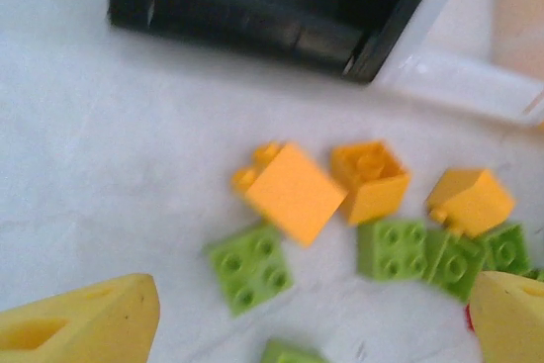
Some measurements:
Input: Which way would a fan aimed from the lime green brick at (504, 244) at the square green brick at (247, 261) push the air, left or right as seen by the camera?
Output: left
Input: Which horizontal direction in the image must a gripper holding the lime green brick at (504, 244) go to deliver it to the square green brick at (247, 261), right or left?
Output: left
